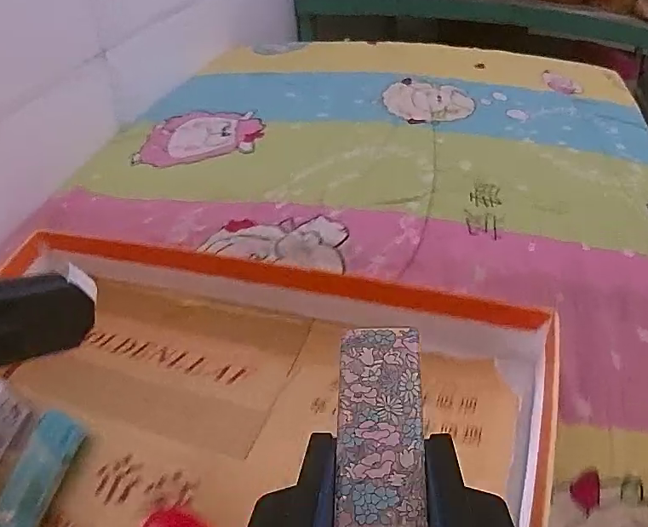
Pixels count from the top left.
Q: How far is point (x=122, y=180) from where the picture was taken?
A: Around 0.405 meters.
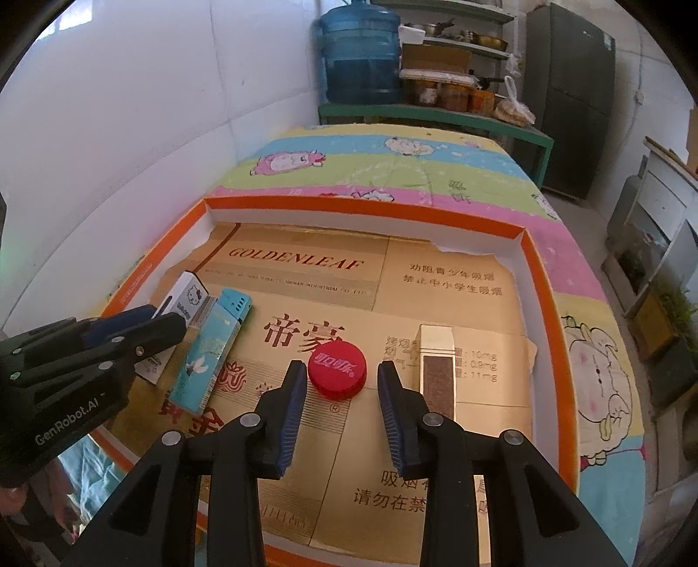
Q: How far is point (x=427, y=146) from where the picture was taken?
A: Around 0.409 meters.
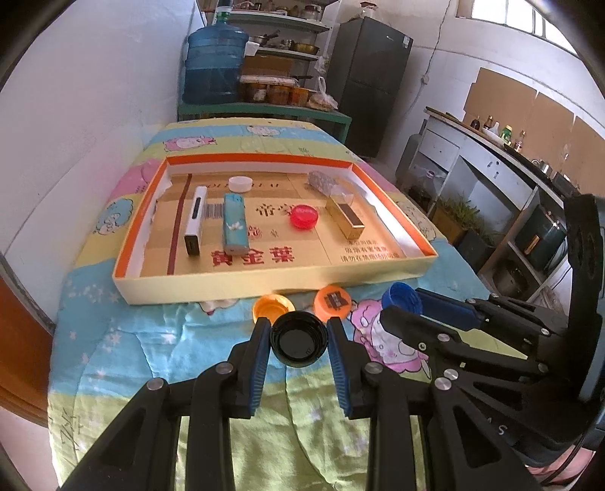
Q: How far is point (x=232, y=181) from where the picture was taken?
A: Around 0.271 meters.
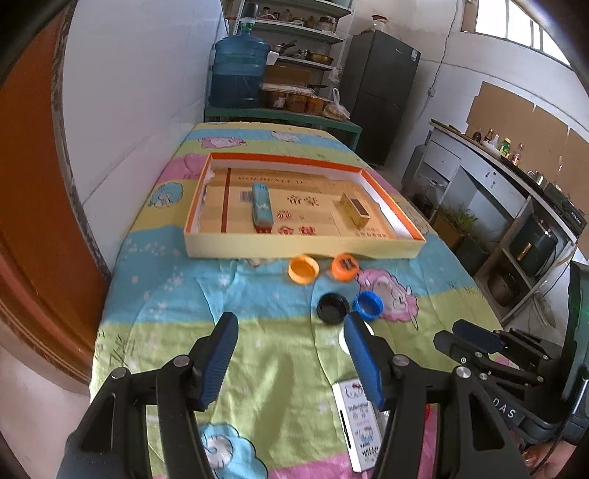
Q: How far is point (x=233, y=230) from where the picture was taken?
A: Around 0.260 meters.
